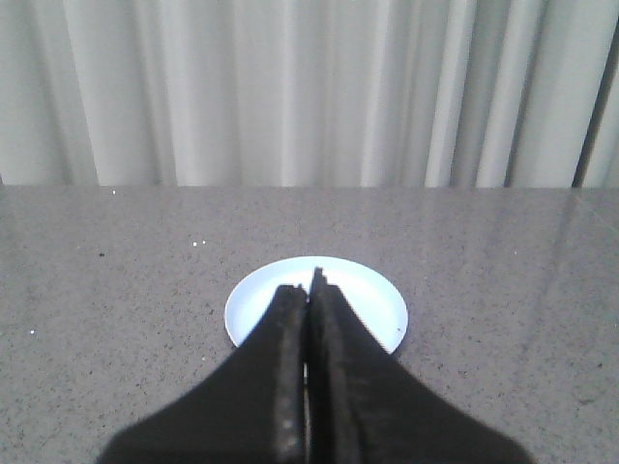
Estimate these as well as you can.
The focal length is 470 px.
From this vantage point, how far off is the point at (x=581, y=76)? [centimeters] That's 70.3 centimeters.
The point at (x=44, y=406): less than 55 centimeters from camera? yes
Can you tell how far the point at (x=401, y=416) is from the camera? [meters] Estimated at 0.066 meters.
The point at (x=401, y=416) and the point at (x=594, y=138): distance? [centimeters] It's about 82.5 centimeters.
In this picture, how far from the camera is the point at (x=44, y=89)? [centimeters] The depth is 73.3 centimeters.
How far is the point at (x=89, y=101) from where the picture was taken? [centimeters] About 71.7 centimeters from the camera.
